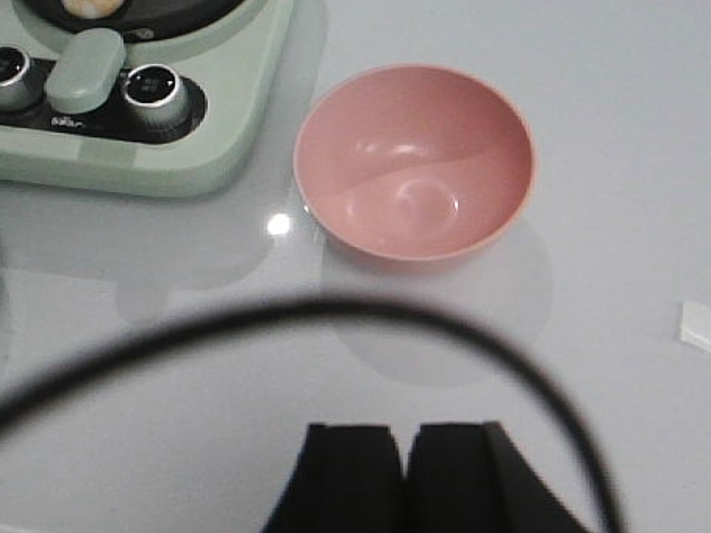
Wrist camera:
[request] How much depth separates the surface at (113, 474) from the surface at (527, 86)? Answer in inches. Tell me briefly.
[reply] The surface at (527, 86) sits 5 in further back.
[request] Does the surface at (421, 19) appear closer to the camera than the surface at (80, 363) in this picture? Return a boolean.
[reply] False
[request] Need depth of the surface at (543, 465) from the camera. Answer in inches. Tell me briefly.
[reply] 16 in.
